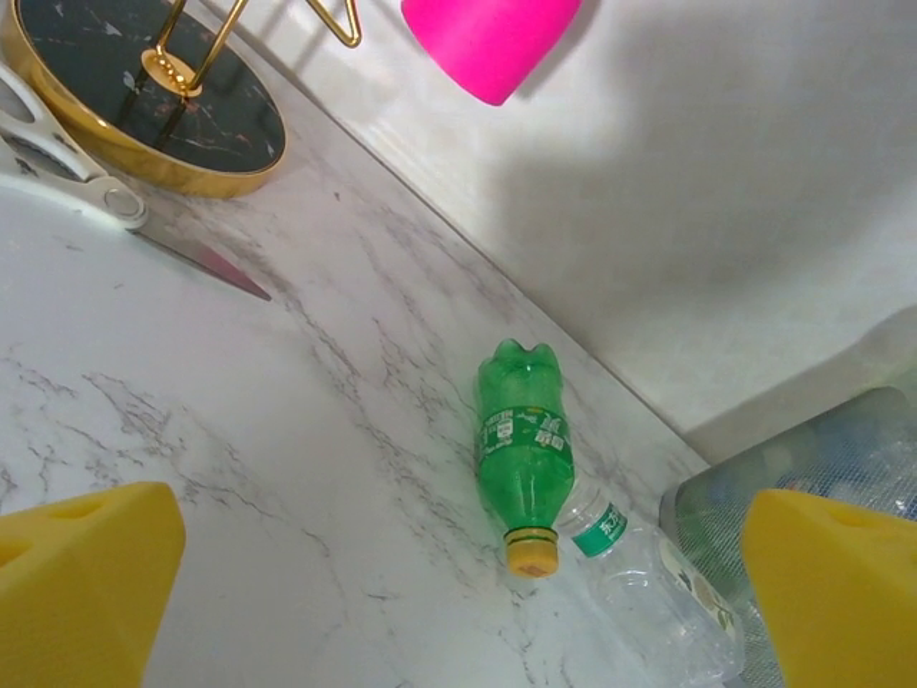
(1) How long is the green bottle, as best you can tell?
Solution: I'd say 151 mm.
(2) the green bottle how wide
Solution: Somewhere near 58 mm.
(3) From this vantage point, how far off is the scissors?
Solution: Somewhere near 264 mm.
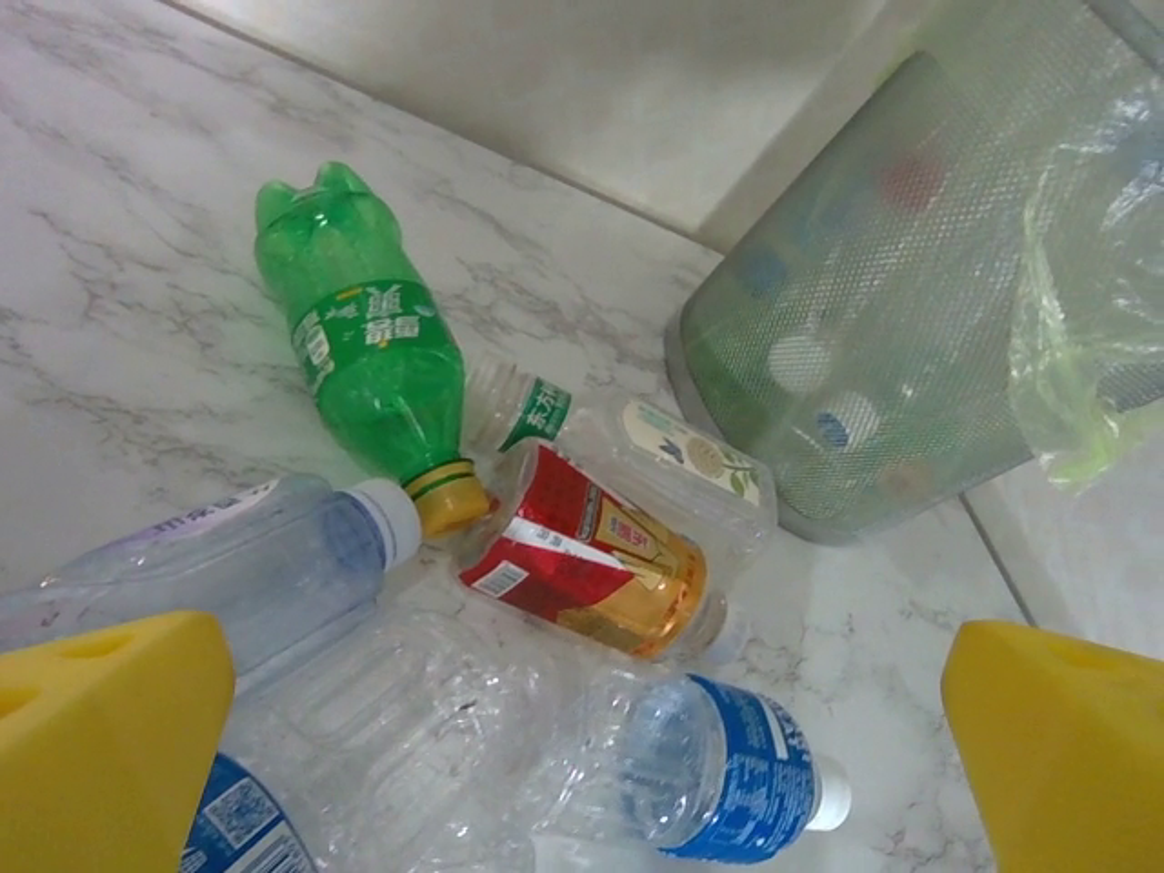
(4) From this vantage point, how far off is the green bottle?
Solution: Somewhere near 264 mm.
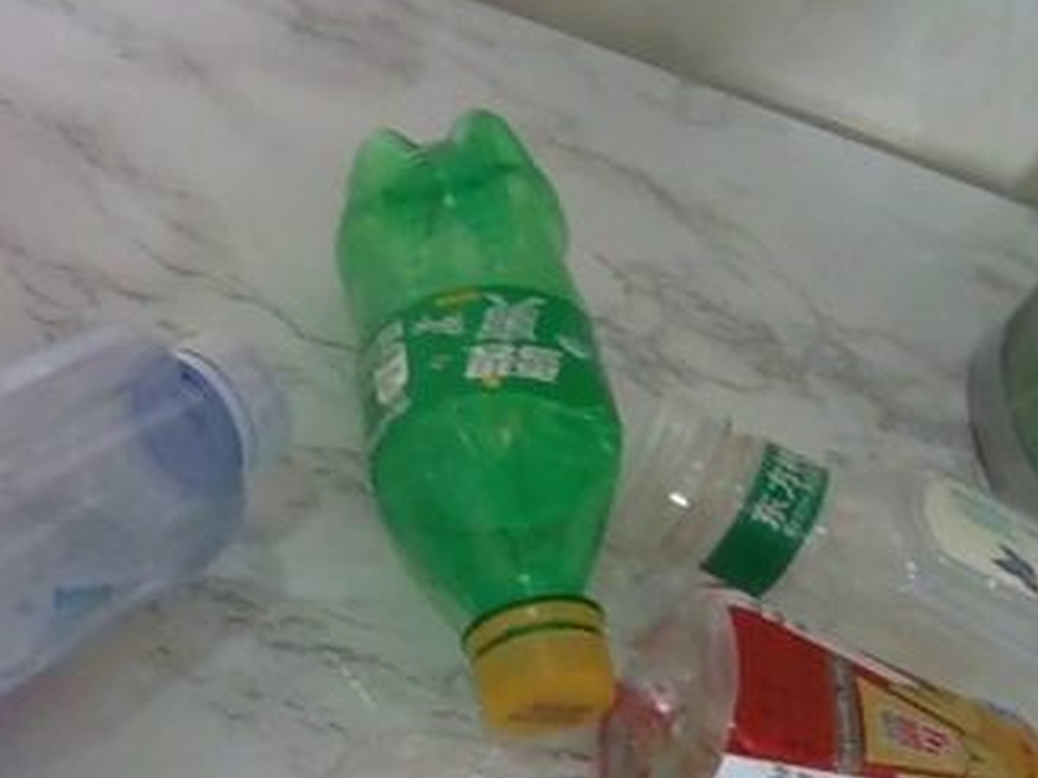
(5) From this vantage point, how far off is the green bottle?
Solution: Somewhere near 276 mm.
